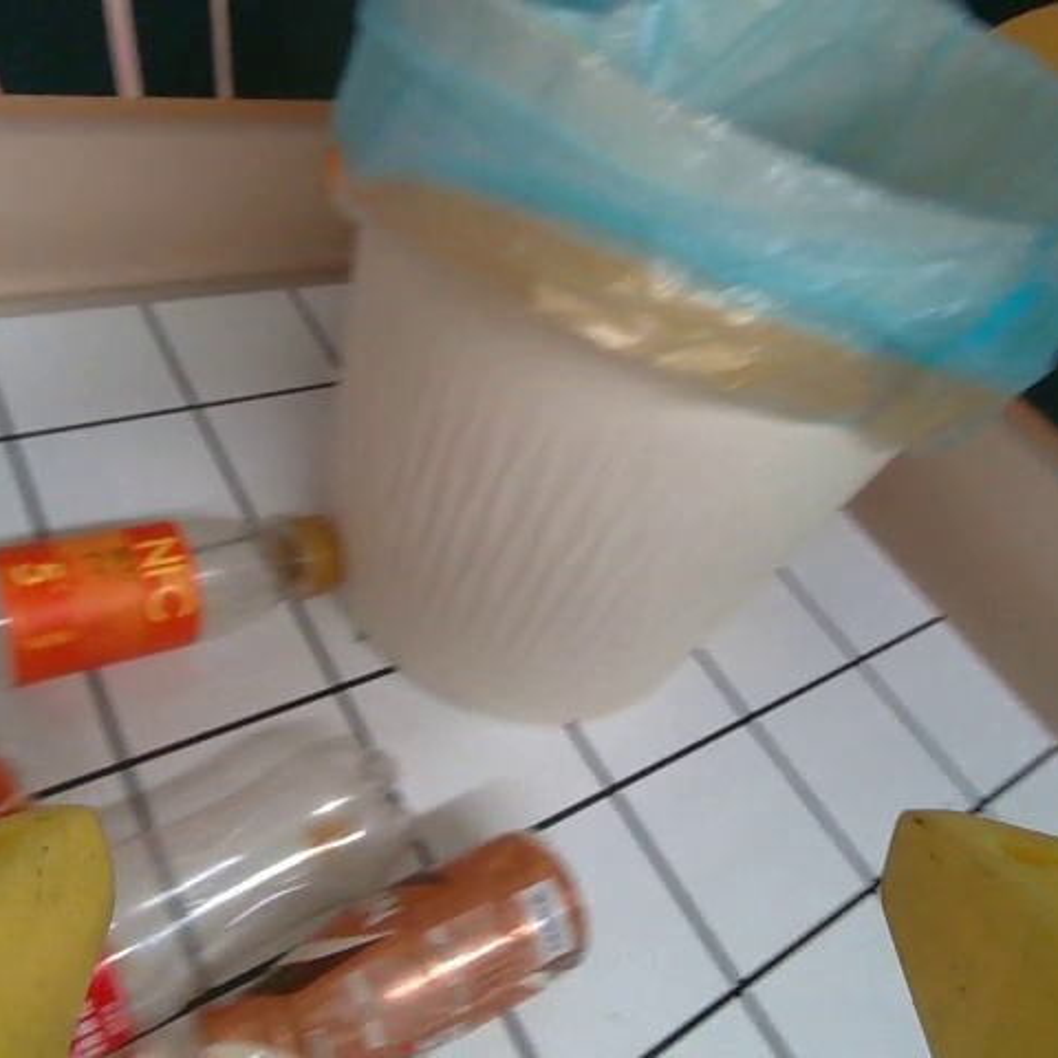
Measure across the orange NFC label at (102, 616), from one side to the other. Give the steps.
True size: about 5.3 cm
Edges: (86, 536), (112, 661)
Size in the image = sqrt((112 - 86)^2 + (661 - 536)^2) = 128 px
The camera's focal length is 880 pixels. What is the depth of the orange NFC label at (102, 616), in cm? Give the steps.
Depth = focal length * true size / size in the image = 880 * 5.3 / 128 = 36.4 cm
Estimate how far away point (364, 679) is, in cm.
42.6
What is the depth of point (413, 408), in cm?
31.5
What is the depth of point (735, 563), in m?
0.321
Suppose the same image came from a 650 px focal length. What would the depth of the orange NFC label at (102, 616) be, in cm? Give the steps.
Depth = focal length * true size / size in the image = 650 * 5.3 / 128 = 26.9 cm
